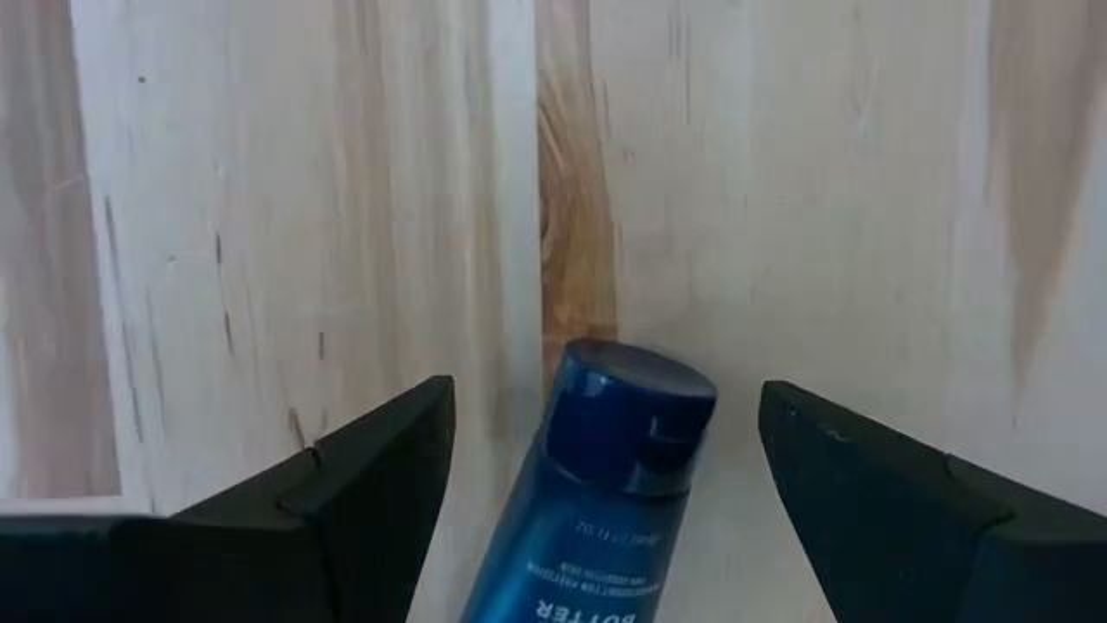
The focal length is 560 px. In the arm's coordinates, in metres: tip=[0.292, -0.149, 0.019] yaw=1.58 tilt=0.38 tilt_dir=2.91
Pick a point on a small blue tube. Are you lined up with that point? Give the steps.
Small blue tube: at (597, 485)
Where the gripper would land: (609, 414)
Offset right in the picture ≈ -0.004 m
Offset up in the picture ≈ -0.011 m
Picture right, in the arm's axes = (cos(yaw), sin(yaw)) = (cos(1.58), sin(1.58)) = (-0.009, 1.000)
Picture up, in the arm's axes = (-sin(yaw), cos(yaw)) = (-1.000, -0.009)
Move = offset right · picture right + offset up · picture up = -0.004 · (-0.009, 1.000) + (-0.011) · (-1.000, -0.009) = (0.011, -0.004) m
New position = tip + move = (0.292, -0.149) + (0.011, -0.004) = (0.303, -0.153) m
Length of the move = √(0.011² + (-0.004)²) = 0.012 m
Lined up (within 0.02 m)? 0.012 < 0.02, so yes
